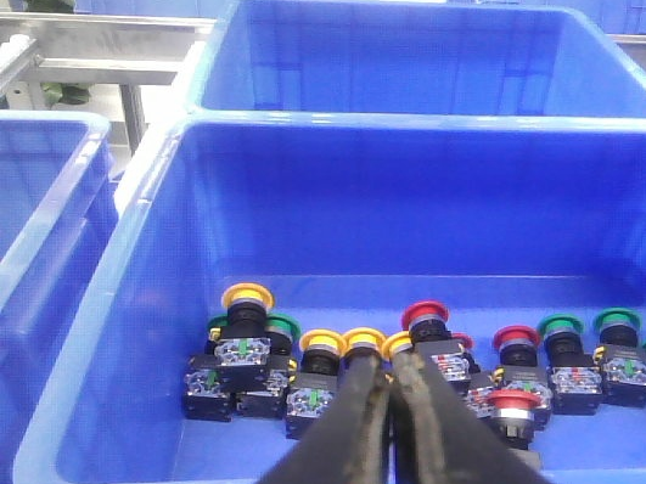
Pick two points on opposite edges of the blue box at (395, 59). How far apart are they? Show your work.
Actual size ≈ 42.8 cm
Edge pixels: (205, 53), (638, 68)
Size in pixels = √((638 - 205)² + (68 - 53)²) = 433 px
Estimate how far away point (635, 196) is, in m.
0.531
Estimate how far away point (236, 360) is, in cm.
40.9
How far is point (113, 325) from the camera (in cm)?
31.0
